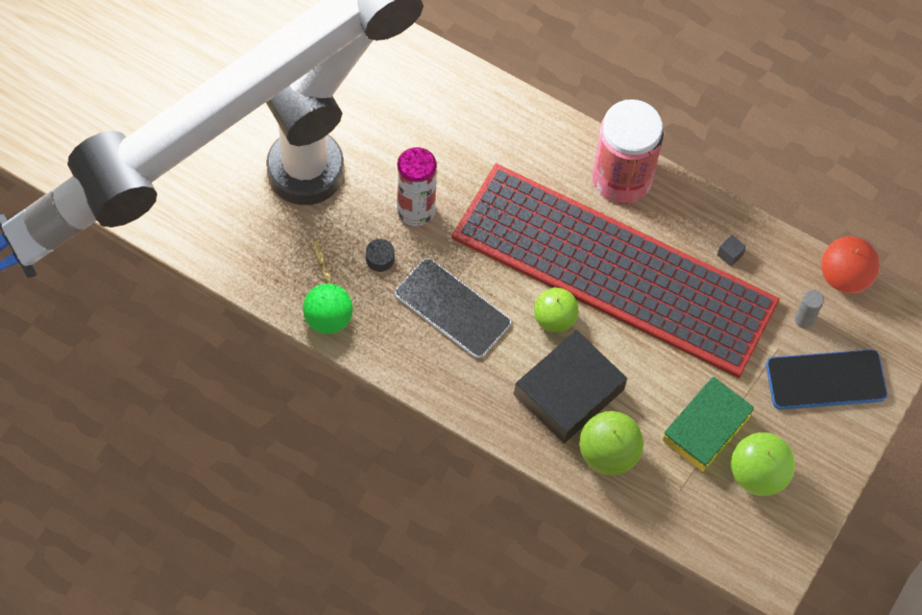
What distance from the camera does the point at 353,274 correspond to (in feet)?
8.630

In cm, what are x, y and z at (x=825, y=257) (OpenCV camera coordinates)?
(48.9, -6.8, 260.7)

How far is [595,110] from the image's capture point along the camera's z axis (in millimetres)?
3828

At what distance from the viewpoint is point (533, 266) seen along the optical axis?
2625 millimetres

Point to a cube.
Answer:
[731,250]

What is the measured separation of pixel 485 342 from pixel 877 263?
1.754 ft

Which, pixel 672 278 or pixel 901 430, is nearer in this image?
pixel 672 278

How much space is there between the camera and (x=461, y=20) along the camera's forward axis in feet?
12.825

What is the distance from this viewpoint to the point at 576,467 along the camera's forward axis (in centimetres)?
252.0

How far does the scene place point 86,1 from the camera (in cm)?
280.6

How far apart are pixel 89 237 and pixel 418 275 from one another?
1239mm

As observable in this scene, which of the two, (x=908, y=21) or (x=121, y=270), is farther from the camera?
(x=908, y=21)

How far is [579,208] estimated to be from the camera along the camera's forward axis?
2.663m

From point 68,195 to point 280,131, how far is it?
31.6 cm

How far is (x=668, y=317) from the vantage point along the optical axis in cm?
259.6

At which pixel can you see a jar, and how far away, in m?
(627, 152), 2.562 m

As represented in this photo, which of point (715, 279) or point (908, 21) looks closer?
point (715, 279)

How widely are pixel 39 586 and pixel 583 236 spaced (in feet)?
4.267

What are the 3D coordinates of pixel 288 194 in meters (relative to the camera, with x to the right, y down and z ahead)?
(-0.235, -0.154, 2.651)
